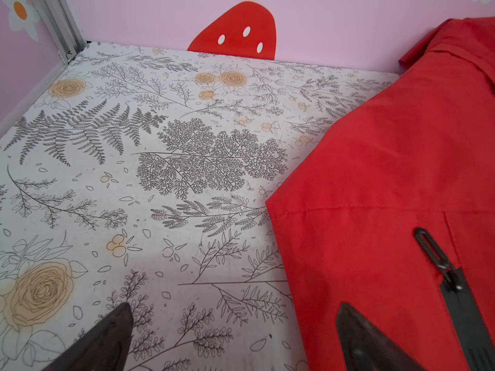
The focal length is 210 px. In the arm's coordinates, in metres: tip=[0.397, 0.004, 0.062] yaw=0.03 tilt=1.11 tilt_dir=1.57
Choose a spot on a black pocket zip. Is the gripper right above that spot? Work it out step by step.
Black pocket zip: at (478, 348)
Going straight down, the gripper lands at: (236, 321)
Gap right in the image ~ 0.150 m
Gap up in the image ~ -0.015 m
Image right, in the arm's axes = (cos(yaw), sin(yaw)) = (cos(0.03), sin(0.03)) = (1.000, 0.030)
Image up, in the arm's axes = (-sin(yaw), cos(yaw)) = (-0.030, 1.000)
Move = gap right * image right + gap up * image up = 0.150 * (1.000, 0.030) + (-0.015) * (-0.030, 1.000) = (0.150, -0.010) m
Goal = tip + move = (0.397, 0.004) + (0.150, -0.010) = (0.547, -0.006) m
Length of the move = sqrt(0.150**2 + (-0.010)**2) = 0.150 m
Lined up (within 0.02 m)? 0.150 >= 0.02, so no
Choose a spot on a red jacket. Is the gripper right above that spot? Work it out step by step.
Red jacket: at (429, 160)
Going straight down, the gripper lands at: (236, 321)
Gap right in the image ~ 0.173 m
Gap up in the image ~ 0.114 m
Image right, in the arm's axes = (cos(yaw), sin(yaw)) = (cos(0.03), sin(0.03)) = (1.000, 0.030)
Image up, in the arm's axes = (-sin(yaw), cos(yaw)) = (-0.030, 1.000)
Move = gap right * image right + gap up * image up = 0.173 * (1.000, 0.030) + 0.114 * (-0.030, 1.000) = (0.170, 0.119) m
Goal = tip + move = (0.397, 0.004) + (0.170, 0.119) = (0.567, 0.123) m
Length of the move = sqrt(0.170**2 + 0.119**2) = 0.208 m
Lined up (within 0.02 m)? 0.208 >= 0.02, so no
